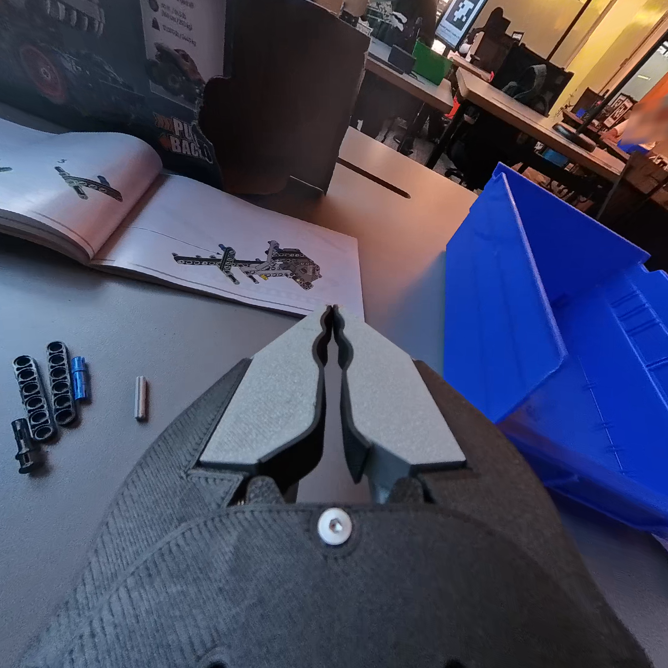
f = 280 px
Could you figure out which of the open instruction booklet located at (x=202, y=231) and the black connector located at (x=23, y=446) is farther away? open instruction booklet
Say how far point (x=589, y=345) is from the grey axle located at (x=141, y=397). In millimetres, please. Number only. 439
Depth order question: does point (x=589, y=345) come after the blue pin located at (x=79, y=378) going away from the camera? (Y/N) Y
